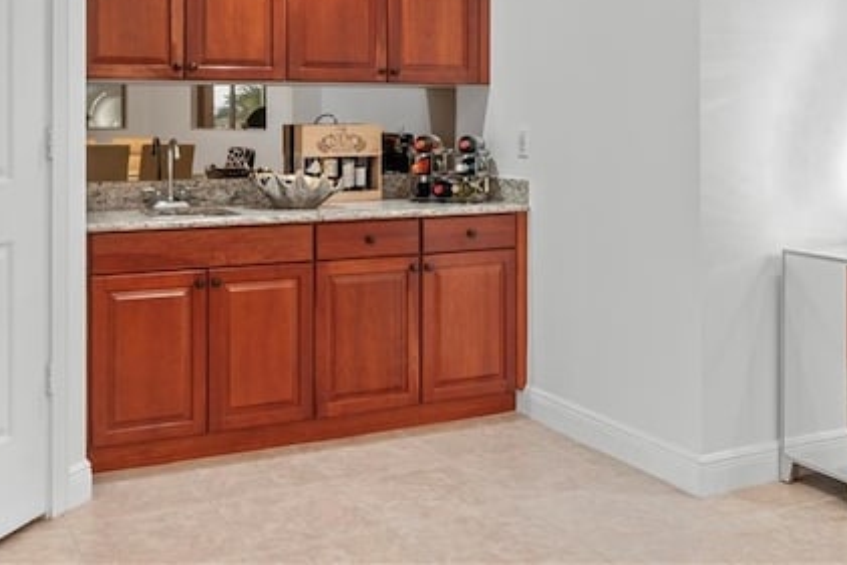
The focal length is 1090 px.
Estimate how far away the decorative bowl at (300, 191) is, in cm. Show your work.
Edge pixels: (256, 187), (338, 190)
True span ≈ 32.3 cm
Span in the image = √((338 - 256)² + (190 - 187)²) = 82 px
Depth = focal length · true span / span in the image = 1090 · 32.3 / 82 = 429.4 cm
